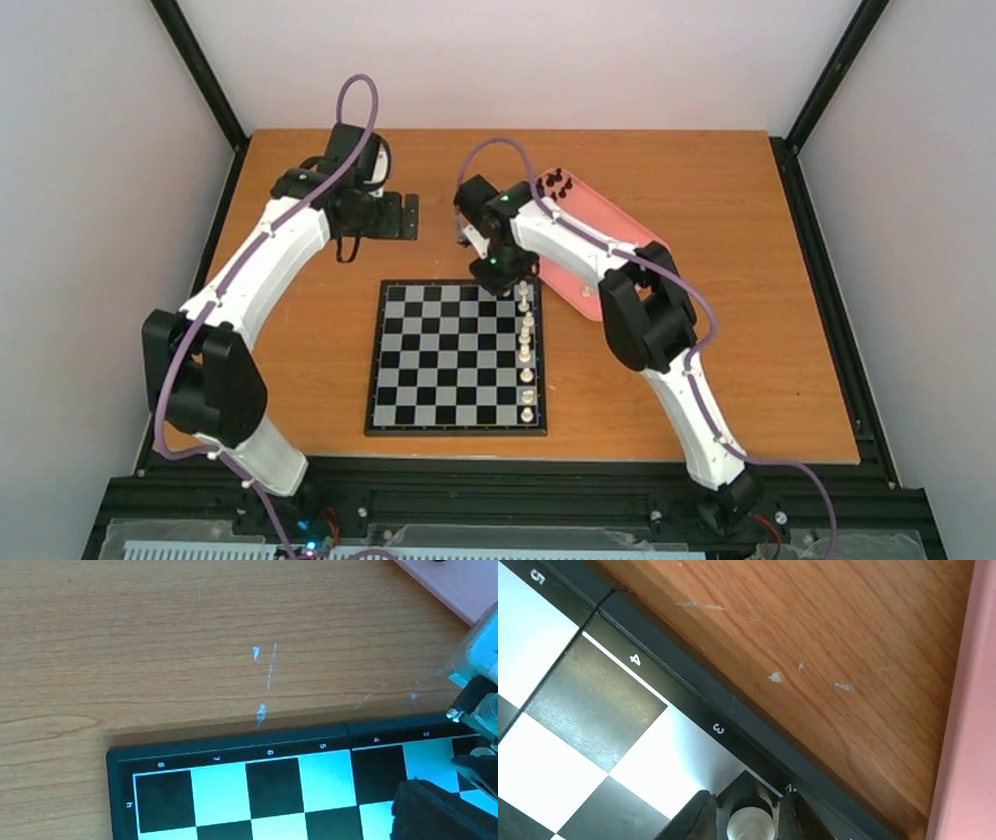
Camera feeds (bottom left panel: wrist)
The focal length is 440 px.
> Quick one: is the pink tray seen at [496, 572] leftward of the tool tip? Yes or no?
No
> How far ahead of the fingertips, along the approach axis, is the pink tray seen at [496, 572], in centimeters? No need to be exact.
That'd be 21 centimeters.
